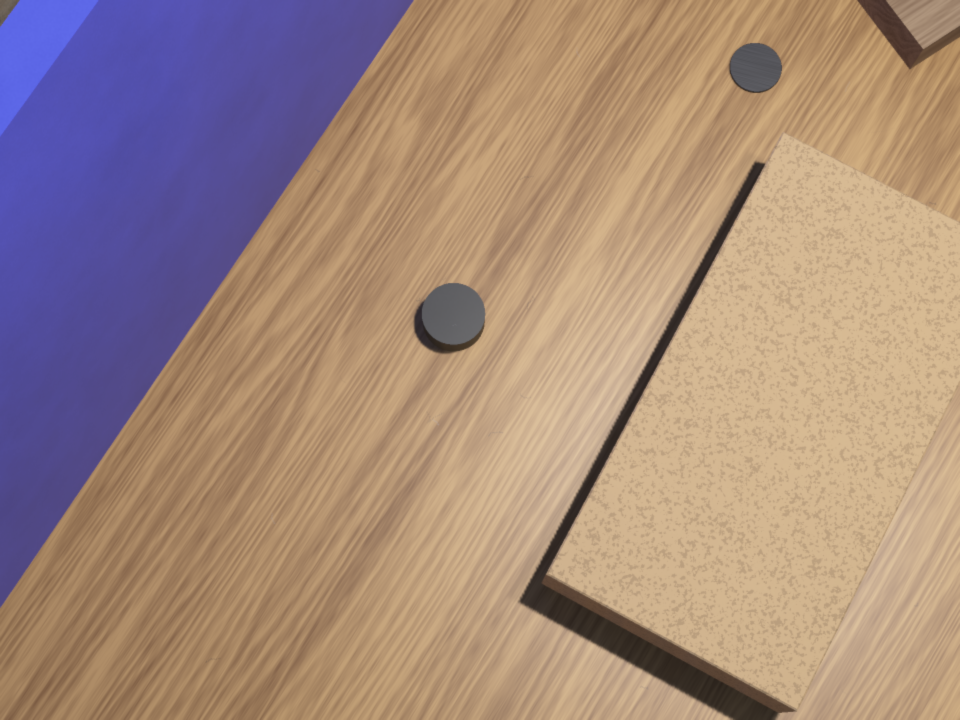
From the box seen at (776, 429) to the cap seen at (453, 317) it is 15.7 centimetres.
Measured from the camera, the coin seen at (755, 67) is 86.0 centimetres away.
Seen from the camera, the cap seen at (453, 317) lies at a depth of 81.8 centimetres.
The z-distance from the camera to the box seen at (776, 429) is 77.7 centimetres.
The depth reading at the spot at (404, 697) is 79.6 centimetres.
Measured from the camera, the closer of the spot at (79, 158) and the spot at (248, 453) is the spot at (79, 158).
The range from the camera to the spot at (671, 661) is 80.1 centimetres.
